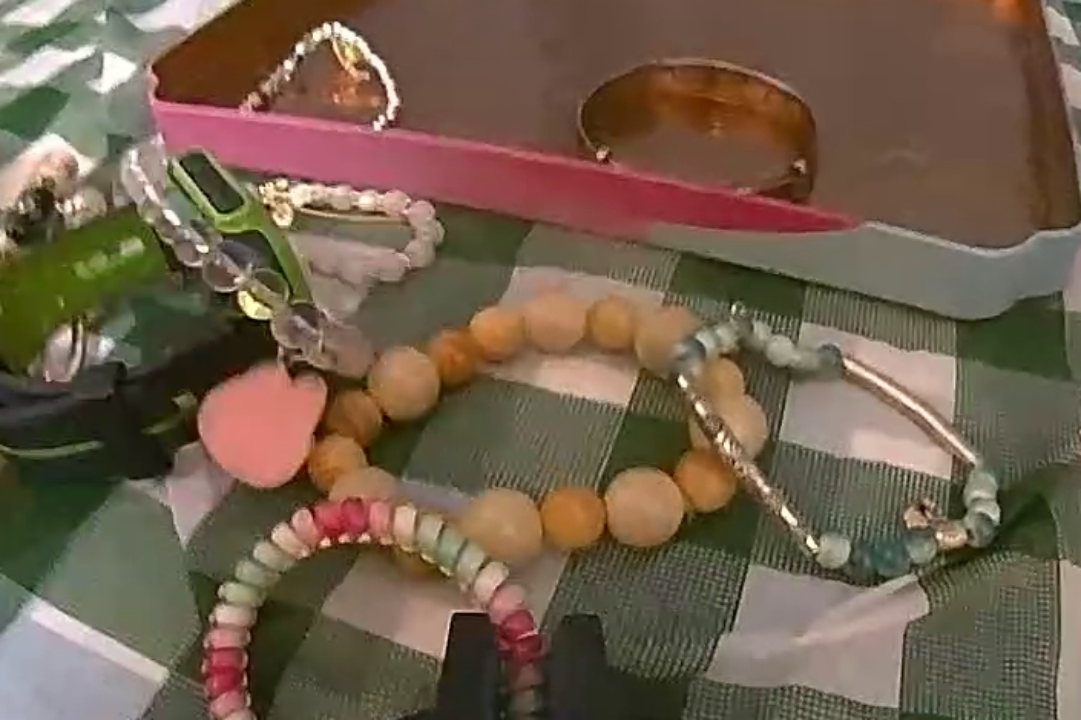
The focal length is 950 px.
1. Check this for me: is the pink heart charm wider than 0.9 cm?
yes
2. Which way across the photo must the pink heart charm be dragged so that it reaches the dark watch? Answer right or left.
left
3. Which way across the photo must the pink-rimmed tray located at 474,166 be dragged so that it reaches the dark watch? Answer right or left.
left
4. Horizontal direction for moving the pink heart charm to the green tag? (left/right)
left
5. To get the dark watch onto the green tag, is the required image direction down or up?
up
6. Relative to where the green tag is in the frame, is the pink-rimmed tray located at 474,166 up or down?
up
